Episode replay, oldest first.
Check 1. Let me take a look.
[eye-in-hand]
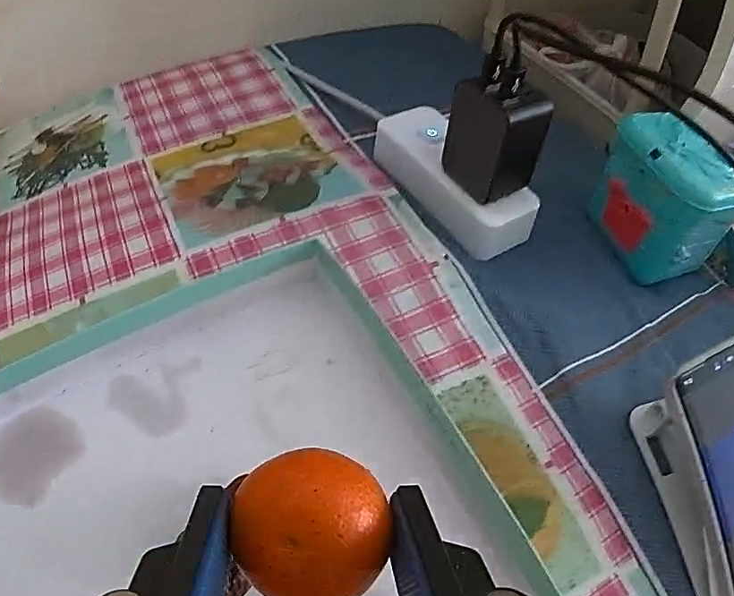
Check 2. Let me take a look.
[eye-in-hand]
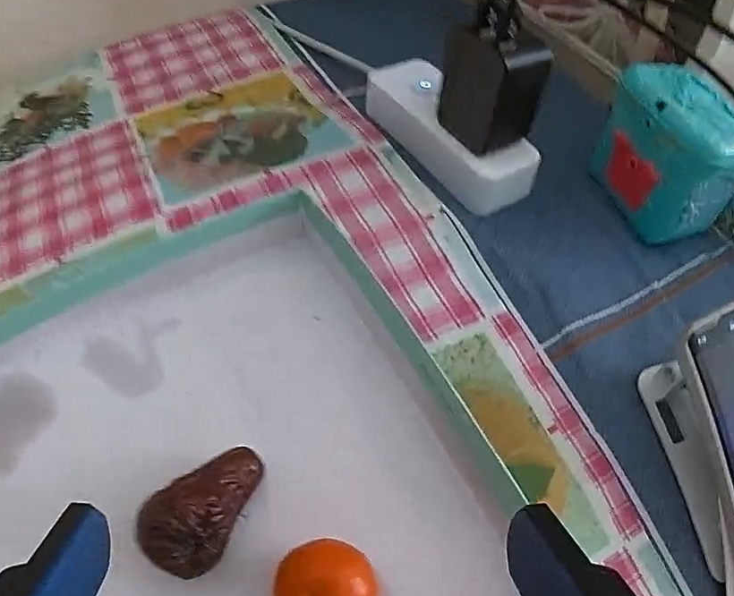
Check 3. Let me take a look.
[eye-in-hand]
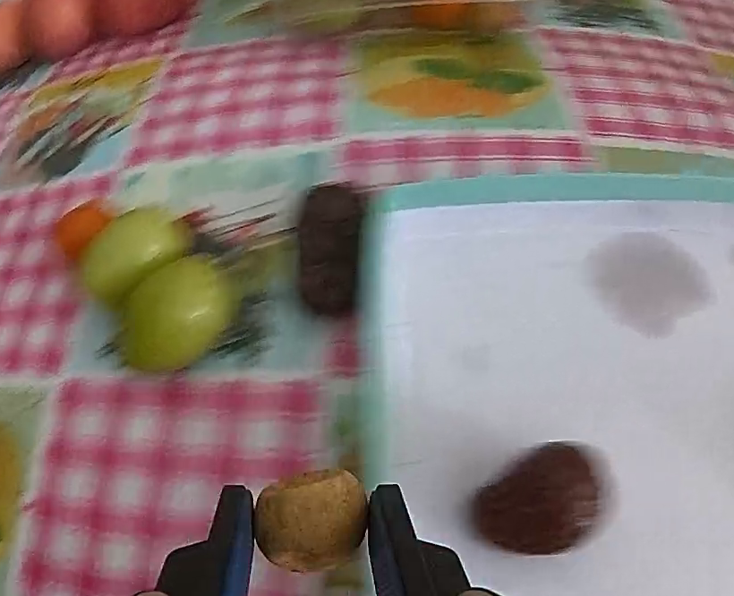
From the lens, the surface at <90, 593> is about 16.8 centimeters away.
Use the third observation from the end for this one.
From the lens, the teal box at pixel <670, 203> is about 27.1 centimeters away.
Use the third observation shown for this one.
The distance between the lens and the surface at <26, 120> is 33.0 centimeters.
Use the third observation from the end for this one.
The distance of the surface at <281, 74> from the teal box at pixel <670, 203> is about 31.5 centimeters.
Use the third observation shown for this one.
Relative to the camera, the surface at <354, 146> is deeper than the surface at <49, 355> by 3.7 centimeters.
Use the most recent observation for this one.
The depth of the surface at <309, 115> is 27.9 centimeters.
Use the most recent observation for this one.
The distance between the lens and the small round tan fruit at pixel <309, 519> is 11.0 centimeters.
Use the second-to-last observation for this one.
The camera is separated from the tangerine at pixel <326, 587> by 15.7 centimeters.
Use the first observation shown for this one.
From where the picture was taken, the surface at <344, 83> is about 43.1 centimeters away.
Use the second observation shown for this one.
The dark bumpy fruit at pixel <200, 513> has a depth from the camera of 17.0 centimeters.
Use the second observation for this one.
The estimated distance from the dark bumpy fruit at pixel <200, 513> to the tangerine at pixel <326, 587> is 5.0 centimeters.
